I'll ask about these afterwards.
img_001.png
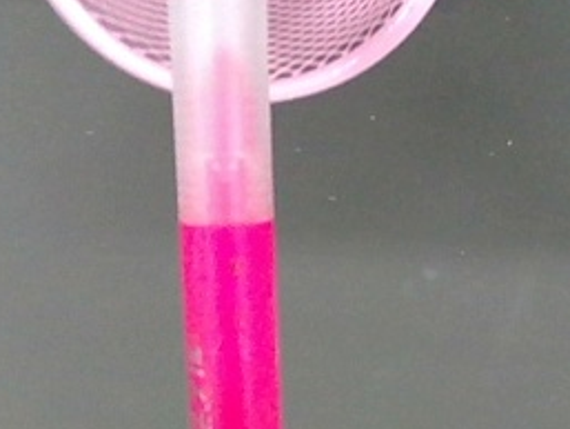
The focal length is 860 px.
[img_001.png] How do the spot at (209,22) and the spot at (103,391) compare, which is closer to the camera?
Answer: From the camera's viewpoint, the closer of the spot at (209,22) and the spot at (103,391) is the spot at (209,22).
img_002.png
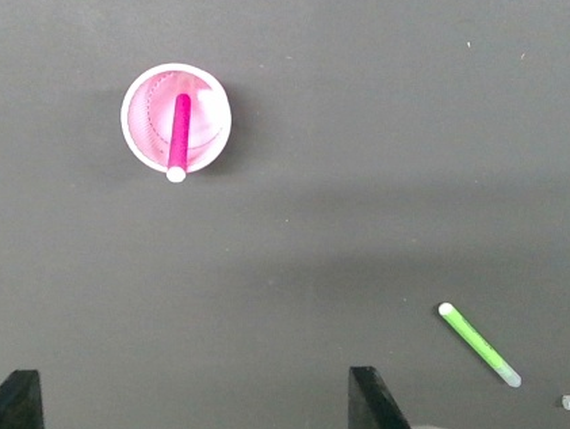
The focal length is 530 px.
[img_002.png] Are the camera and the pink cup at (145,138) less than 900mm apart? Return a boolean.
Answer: true
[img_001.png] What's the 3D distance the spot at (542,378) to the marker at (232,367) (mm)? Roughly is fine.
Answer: The distance separating the spot at (542,378) and the marker at (232,367) is roughly 318mm.
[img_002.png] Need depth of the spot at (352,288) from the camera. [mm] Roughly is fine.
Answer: The estimated depth of the spot at (352,288) from the camera is 584mm.
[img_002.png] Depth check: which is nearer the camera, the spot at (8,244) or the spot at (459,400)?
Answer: In the comparison between the spot at (8,244) and the spot at (459,400), the closer to the camera is the spot at (8,244).
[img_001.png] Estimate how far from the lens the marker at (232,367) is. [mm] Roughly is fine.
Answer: The camera depth at the marker at (232,367) is 132mm.
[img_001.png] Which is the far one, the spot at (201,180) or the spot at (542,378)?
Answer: Between the spot at (201,180) and the spot at (542,378), the one lying at greater depth is the spot at (542,378).
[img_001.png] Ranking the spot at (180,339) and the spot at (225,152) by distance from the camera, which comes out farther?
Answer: Measured from the camera, the farther of the spot at (180,339) and the spot at (225,152) is the spot at (180,339).
